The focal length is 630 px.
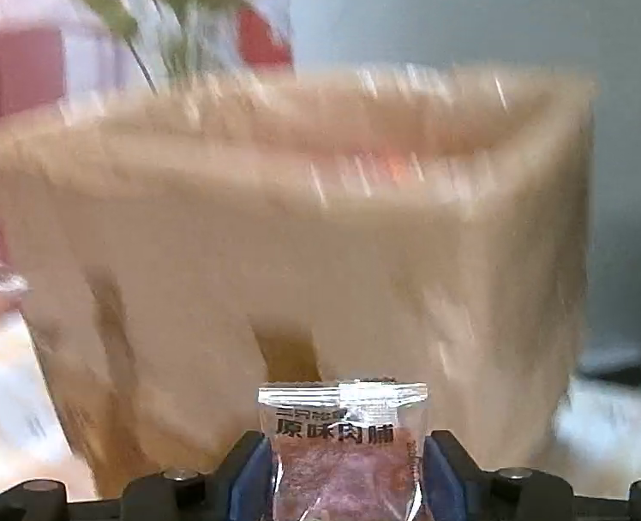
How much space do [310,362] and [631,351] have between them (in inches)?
60.61

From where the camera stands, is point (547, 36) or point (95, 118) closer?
point (95, 118)

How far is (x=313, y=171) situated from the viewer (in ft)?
0.69

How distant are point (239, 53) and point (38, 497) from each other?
0.86 m

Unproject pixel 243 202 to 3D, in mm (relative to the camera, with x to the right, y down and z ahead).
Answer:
(-28, -21, 231)

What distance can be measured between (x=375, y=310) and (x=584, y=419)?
0.30 m

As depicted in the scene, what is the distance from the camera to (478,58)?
1291 millimetres

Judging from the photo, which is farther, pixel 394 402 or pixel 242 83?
pixel 242 83

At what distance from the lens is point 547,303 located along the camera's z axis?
0.892 ft

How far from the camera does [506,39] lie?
129.3 centimetres

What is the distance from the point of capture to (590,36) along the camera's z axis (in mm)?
1327

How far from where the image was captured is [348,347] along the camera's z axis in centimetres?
22.6

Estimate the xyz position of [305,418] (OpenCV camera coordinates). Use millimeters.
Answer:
(-3, 33, 133)

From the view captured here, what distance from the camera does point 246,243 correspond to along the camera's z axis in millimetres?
237

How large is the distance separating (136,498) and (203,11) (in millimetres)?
821

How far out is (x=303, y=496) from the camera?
12.5cm

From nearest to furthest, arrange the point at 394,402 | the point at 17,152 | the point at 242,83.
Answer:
1. the point at 394,402
2. the point at 17,152
3. the point at 242,83

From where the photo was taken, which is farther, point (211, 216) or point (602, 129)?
point (602, 129)

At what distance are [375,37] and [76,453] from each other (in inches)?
41.36

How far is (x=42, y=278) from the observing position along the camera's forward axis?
1.118ft

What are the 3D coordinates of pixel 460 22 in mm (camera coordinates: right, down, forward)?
(290, -503, 1262)

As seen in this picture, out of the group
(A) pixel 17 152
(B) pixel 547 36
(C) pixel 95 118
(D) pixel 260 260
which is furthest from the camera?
(B) pixel 547 36
